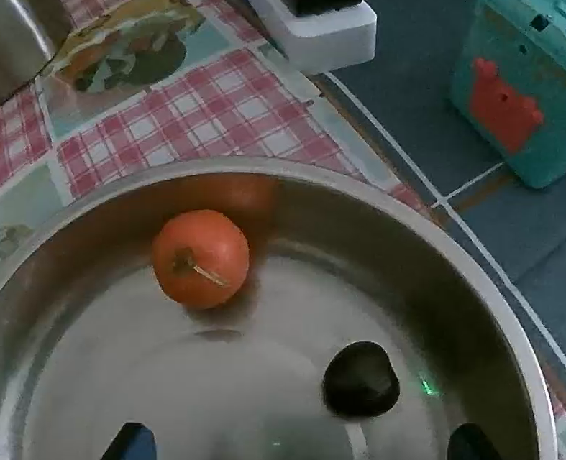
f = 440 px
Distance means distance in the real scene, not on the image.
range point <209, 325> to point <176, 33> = 193 mm
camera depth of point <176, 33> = 261 mm
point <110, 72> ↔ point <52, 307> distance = 155 mm
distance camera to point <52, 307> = 170 mm
